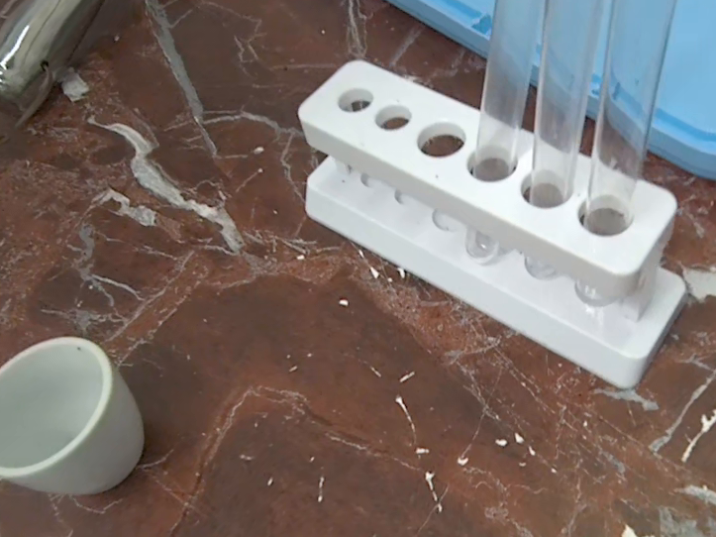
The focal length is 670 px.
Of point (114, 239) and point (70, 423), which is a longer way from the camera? Point (114, 239) is the farther one.
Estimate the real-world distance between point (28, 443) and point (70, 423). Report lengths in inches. Around 0.5 inches, point to point.
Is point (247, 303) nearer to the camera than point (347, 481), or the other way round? Point (347, 481) is nearer.
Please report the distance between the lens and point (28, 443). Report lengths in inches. The camera is 9.2 inches from point (28, 443).
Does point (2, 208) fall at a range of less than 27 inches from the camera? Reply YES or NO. YES
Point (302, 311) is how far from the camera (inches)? Looks like 10.8 inches.
